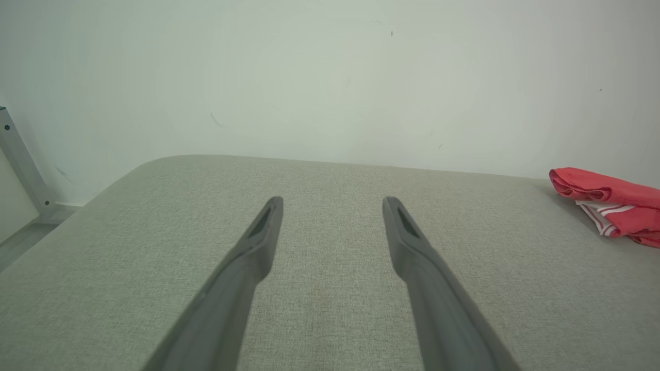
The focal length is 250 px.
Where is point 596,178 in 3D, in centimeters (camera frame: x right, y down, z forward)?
(44.6, -0.1, 39.1)

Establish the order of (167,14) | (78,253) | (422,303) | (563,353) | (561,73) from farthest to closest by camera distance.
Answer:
(561,73), (167,14), (78,253), (563,353), (422,303)

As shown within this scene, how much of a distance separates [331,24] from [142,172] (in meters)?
0.452

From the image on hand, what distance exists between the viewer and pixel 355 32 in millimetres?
517

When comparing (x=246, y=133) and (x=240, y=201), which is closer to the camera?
(x=240, y=201)

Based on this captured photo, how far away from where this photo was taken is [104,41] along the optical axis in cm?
50.8

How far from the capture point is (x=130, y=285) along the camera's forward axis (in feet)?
0.728

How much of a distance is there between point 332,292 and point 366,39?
1.652 ft

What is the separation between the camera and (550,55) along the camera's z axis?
1.792ft

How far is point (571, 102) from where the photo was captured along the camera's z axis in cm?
59.7

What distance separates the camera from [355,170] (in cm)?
44.5

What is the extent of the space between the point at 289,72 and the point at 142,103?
13.88 inches

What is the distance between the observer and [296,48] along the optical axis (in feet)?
1.734

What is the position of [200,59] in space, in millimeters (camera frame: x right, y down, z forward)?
(-275, -258, 533)

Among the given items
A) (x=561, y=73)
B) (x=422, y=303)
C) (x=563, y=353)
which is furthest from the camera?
(x=561, y=73)

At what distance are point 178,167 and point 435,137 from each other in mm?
573

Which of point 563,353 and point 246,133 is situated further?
point 246,133

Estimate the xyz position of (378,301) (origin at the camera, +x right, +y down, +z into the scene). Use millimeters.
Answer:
(45, 111, 224)

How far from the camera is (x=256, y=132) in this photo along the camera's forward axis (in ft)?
2.011

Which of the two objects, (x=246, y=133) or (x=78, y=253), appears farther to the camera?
(x=246, y=133)

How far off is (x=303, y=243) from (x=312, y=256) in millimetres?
21

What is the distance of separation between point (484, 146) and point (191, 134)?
74.6 cm

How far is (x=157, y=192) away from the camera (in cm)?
35.1
